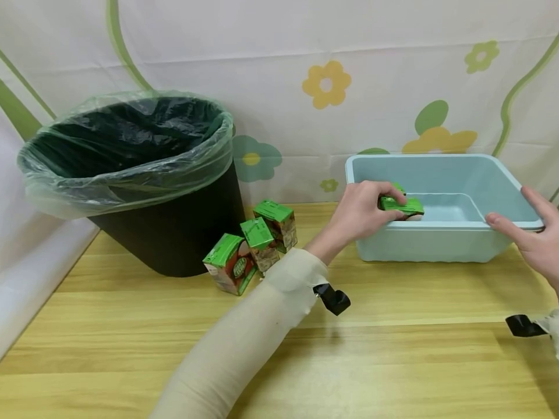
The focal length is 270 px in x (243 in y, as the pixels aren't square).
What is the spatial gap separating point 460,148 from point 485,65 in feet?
0.566

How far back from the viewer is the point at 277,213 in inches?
19.09

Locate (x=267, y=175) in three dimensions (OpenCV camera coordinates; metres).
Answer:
(-0.026, -0.085, 0.615)

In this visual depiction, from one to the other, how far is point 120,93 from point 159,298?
39.0 cm

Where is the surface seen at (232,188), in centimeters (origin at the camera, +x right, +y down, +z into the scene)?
(-7.9, -4.0, 47.7)

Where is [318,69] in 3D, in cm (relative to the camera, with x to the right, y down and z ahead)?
(6.2, -24.6, 42.3)

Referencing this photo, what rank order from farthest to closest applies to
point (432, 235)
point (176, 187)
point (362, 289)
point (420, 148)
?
point (420, 148) > point (362, 289) > point (432, 235) > point (176, 187)

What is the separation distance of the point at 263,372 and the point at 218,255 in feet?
0.645

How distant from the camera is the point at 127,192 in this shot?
1.106 ft

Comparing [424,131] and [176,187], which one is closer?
[176,187]

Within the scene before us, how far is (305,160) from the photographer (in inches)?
22.46

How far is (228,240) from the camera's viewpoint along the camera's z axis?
0.445 metres

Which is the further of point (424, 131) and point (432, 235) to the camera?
point (424, 131)

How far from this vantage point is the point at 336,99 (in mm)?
458

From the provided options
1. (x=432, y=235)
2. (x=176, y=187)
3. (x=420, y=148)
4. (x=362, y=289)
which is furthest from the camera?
(x=420, y=148)

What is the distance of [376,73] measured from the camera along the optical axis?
1.360 feet

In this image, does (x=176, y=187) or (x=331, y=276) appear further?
(x=331, y=276)

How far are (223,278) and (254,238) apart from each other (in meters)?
0.090

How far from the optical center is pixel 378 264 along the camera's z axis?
499 millimetres

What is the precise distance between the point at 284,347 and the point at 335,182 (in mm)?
380

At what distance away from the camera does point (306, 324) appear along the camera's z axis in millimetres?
430

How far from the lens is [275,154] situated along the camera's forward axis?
0.573 meters

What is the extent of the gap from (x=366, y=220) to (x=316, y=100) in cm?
26.2
